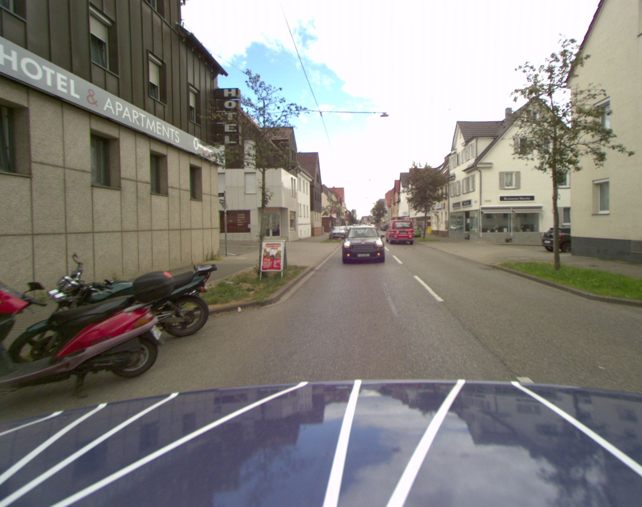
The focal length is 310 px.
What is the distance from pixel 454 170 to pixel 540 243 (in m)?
11.5

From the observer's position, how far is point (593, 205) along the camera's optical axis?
10.8 meters

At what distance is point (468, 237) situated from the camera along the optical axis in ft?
84.7

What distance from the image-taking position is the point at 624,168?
30.1ft

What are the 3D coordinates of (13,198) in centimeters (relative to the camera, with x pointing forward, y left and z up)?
(633, 557, 105)

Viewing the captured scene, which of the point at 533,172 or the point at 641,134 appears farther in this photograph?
the point at 533,172

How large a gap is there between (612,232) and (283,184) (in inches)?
827

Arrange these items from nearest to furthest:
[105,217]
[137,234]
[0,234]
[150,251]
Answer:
[0,234] < [105,217] < [137,234] < [150,251]

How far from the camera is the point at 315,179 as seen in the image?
4107 cm

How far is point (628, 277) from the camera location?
7008 millimetres

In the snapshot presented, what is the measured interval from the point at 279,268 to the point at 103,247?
14.0 ft

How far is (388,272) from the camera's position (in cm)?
994

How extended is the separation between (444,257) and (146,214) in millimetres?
11699

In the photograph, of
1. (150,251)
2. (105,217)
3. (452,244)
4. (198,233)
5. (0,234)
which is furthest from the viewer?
(452,244)

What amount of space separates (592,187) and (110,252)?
16405mm

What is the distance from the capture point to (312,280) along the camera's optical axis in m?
9.74

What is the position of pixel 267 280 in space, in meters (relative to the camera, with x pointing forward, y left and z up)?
(9.25, 1.48, -0.75)

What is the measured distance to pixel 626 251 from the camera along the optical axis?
31.0ft

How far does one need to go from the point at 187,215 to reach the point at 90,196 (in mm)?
3922

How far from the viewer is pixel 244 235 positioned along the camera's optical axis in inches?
1018

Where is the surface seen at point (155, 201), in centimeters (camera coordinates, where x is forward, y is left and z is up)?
(1008, 502, 164)

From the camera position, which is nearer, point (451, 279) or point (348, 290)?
point (348, 290)
